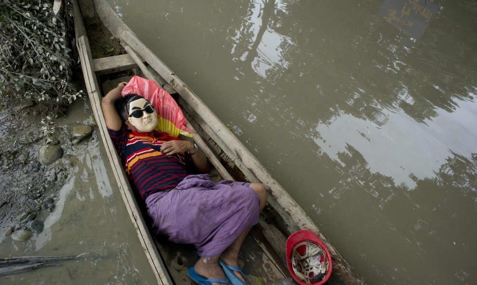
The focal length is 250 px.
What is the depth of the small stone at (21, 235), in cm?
203.9
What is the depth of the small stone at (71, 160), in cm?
257.4
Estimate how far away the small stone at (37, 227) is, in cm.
210.4
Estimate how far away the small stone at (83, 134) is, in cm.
277.1
